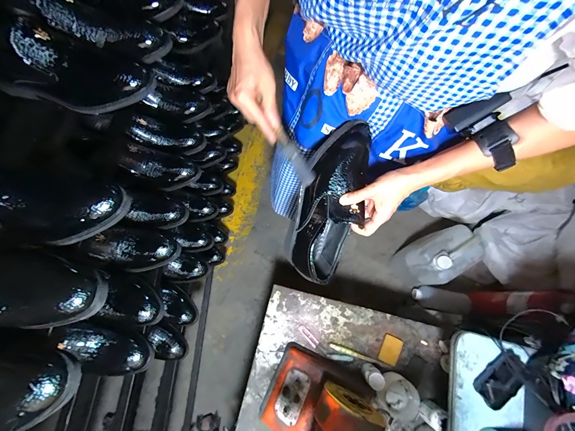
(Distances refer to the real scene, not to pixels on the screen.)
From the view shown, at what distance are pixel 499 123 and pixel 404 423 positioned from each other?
0.711 meters

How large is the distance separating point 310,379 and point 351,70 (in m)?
0.652

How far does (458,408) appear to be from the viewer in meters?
0.495

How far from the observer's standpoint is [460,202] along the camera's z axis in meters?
1.033

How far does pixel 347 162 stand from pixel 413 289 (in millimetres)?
918

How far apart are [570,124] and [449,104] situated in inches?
4.24

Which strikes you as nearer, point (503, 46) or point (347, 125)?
point (503, 46)

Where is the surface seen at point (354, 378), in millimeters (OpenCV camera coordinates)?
(173, 425, 633)

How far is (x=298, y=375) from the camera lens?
23.80 inches

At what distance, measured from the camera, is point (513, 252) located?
39.50 inches

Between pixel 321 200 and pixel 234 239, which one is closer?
pixel 321 200

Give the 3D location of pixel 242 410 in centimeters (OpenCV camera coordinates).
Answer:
(-11.6, 50.7, 63.2)

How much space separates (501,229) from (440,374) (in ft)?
2.371

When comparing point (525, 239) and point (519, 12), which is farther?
point (525, 239)

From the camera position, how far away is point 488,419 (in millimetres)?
477

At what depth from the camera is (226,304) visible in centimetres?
108.6

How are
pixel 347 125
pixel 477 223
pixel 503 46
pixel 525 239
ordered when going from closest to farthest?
pixel 503 46, pixel 347 125, pixel 525 239, pixel 477 223

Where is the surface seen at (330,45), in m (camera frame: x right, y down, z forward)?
(0.063, -0.253, 0.362)

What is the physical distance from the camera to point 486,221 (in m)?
1.083

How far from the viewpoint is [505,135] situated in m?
0.297

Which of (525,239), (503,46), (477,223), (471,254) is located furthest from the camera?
(477,223)

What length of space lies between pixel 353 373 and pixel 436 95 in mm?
675

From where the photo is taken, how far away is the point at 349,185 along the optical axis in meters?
0.393
